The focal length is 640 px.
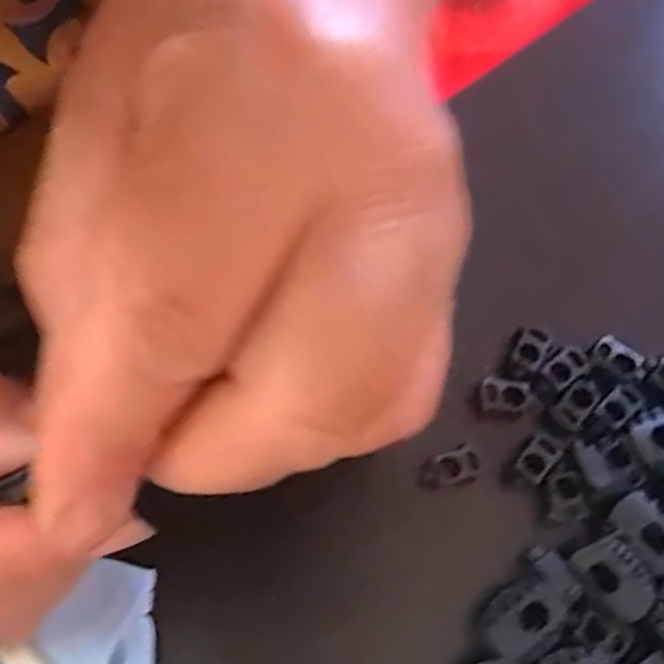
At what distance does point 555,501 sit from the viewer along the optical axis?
170 millimetres

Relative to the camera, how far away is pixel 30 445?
0.113 metres

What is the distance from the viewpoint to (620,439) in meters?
0.177

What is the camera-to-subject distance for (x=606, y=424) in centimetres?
17.8

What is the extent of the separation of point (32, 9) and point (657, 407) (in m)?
0.195

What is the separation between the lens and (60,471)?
9.6cm

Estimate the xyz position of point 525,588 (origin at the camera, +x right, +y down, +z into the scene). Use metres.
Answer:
(0.049, 0.066, 0.160)

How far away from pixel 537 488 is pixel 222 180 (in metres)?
0.126

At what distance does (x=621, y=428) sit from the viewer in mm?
178

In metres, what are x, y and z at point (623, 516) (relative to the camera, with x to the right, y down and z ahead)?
(0.076, 0.049, 0.168)

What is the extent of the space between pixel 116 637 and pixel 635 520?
138 mm

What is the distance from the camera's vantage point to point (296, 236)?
3.62 inches

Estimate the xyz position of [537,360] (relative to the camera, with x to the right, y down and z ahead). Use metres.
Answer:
(0.057, 0.009, 0.184)

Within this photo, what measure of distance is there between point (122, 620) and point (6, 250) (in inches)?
4.61

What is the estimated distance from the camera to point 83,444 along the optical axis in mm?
93

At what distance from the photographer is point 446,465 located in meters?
0.173
